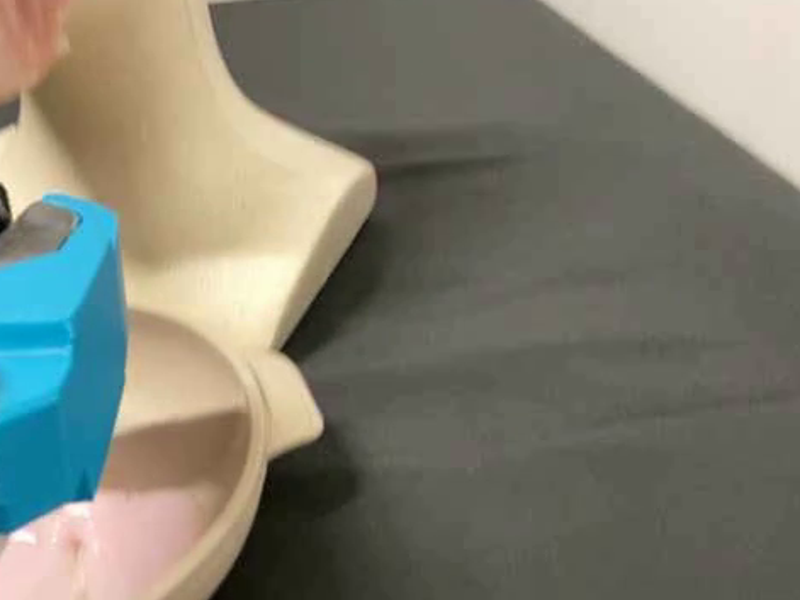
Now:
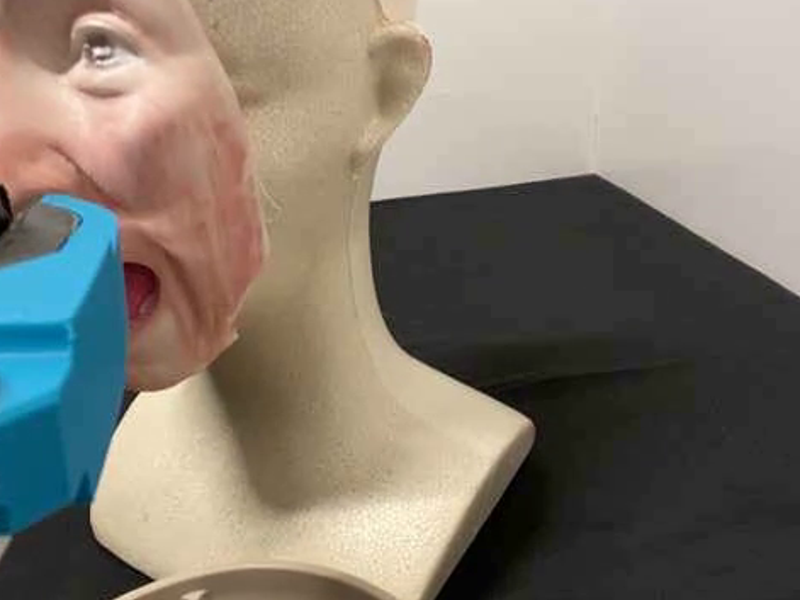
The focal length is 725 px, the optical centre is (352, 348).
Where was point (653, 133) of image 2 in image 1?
out of view
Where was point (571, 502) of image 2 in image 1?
[417, 268]
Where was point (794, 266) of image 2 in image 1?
[677, 61]
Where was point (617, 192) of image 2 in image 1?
out of view
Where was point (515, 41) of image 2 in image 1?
out of view
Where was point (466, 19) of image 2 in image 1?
out of view
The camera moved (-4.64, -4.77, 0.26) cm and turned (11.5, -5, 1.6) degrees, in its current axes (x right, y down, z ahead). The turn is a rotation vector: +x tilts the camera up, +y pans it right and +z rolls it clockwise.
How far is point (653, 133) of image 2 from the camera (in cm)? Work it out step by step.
Match in image 1: out of view, so can't triangulate
Depth by eye ~ 76.4 cm
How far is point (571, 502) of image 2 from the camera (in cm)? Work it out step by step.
Match in image 1: (417, 268)
Lens distortion: small
Without the rotation = (417, 268) rotated by (-11.5, 5, -1.6) degrees = (481, 411)
Shift in y = 411 - 502 = -91 px
Pixels from centre = 411 - 348 = 63 px
Depth = (focal length * move down - pixels from centre * move ahead) / shift = (725 * (-4.77) - 63 * 0.26) / (-91) = (-3458.25 - 16.38) / (-91) = -3474.63 / (-91) = 38.2 cm
